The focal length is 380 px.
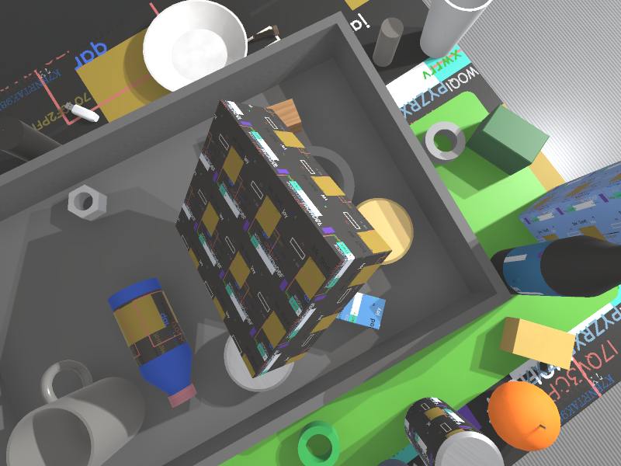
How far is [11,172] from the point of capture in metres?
0.440

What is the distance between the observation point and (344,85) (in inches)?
21.09

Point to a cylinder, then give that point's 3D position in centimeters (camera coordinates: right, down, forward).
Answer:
(387,41), at (10.0, -24.7, 48.9)

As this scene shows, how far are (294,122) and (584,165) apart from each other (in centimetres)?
110.1

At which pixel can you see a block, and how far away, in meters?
[538,342], 0.460 meters

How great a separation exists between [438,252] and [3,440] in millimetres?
569

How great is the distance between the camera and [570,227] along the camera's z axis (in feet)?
1.441

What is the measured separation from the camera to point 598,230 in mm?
404

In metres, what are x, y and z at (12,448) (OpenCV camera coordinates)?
(-0.285, 0.206, 0.363)

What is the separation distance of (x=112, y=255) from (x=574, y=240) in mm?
531

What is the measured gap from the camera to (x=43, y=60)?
0.603 meters

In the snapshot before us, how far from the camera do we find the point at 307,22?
553mm

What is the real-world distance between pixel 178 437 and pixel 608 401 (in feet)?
3.917

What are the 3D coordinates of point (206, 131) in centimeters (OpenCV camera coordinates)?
(-14.4, -14.0, 52.4)

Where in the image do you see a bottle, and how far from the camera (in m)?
[155, 339], 0.429 m

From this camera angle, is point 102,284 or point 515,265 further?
point 102,284

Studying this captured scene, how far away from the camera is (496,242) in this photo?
509 mm

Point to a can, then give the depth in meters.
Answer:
[447, 436], 0.365 meters

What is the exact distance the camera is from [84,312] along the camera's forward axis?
0.488m

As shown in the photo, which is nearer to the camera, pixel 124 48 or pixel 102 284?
pixel 102 284
